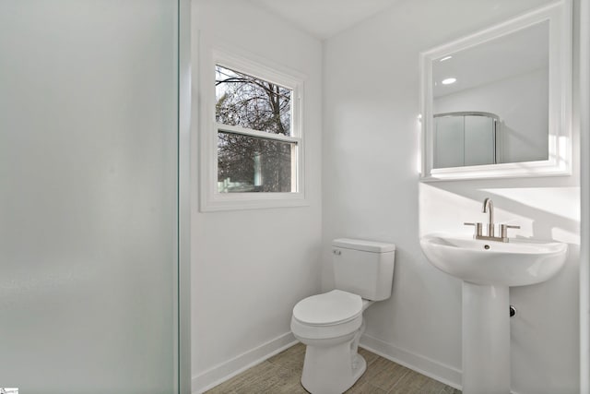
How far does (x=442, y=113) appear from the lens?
170 cm

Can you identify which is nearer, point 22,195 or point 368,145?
point 22,195

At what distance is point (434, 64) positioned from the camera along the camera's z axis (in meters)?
1.73

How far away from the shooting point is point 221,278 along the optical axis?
173 cm

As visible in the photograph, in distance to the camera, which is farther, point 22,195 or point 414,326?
point 414,326

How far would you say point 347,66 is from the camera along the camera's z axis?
216 centimetres

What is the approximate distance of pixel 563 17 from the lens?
1299mm

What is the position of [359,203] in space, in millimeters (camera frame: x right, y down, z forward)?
(458, 46, 2082)

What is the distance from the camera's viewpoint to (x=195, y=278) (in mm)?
1622

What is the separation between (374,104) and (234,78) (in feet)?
3.12

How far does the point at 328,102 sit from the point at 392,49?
22.7 inches

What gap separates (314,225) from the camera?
230 cm

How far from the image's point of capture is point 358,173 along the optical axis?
209 cm

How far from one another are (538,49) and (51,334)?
206 centimetres

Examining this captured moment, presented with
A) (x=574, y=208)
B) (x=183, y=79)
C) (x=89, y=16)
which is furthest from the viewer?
(x=574, y=208)

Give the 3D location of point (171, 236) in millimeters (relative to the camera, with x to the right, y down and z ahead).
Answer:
(-326, 104, 765)

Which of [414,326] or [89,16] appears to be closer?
[89,16]

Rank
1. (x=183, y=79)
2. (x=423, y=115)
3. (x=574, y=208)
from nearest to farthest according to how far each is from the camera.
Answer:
1. (x=183, y=79)
2. (x=574, y=208)
3. (x=423, y=115)

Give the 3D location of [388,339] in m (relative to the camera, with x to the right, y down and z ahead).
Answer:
(0.62, 0.94, 1.93)

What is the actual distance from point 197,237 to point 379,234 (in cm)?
117

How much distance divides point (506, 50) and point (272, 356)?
2.24 meters

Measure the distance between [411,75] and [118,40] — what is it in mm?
1675

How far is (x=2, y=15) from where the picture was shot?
479 millimetres
